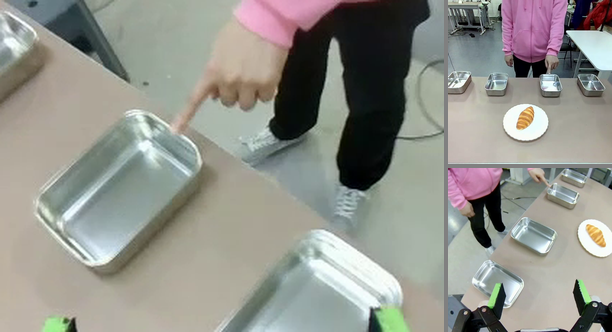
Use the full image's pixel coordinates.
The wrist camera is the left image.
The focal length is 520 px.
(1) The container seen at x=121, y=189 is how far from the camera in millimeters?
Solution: Approx. 633 millimeters.
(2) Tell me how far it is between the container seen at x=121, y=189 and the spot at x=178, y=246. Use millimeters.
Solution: Approx. 106 millimeters.
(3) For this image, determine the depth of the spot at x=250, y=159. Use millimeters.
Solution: Approx. 1658 millimeters.
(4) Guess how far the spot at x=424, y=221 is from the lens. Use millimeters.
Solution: Approx. 1519 millimeters.
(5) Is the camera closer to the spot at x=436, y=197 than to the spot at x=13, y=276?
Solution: No.
